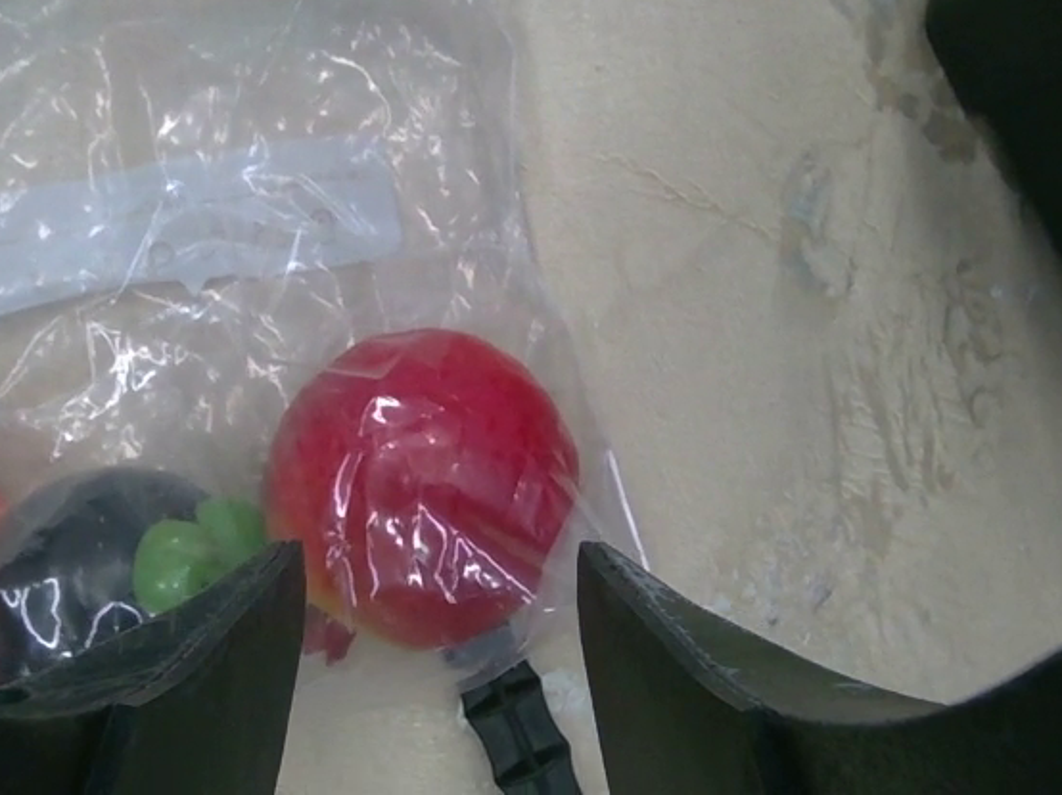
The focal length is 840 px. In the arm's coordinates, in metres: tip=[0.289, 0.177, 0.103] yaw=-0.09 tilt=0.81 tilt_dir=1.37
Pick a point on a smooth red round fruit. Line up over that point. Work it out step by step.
Smooth red round fruit: at (424, 460)
Where the gripper would land: (426, 529)
Error right in the picture: about 0.000 m
Error up in the picture: about 0.014 m
Picture right, in the arm's axes = (cos(yaw), sin(yaw)) = (cos(-0.09), sin(-0.09)) = (0.996, -0.090)
Picture up, in the arm's axes = (-sin(yaw), cos(yaw)) = (0.090, 0.996)
Move = error right * picture right + error up * picture up = 0.000 * (0.996, -0.090) + 0.014 * (0.090, 0.996) = (0.001, 0.014) m
Goal = tip + move = (0.289, 0.177) + (0.001, 0.014) = (0.290, 0.191) m
Length of the move = sqrt(0.001^2 + 0.014^2) = 0.014 m
Already lined up (within 0.02 m)? 0.014 < 0.02, so yes
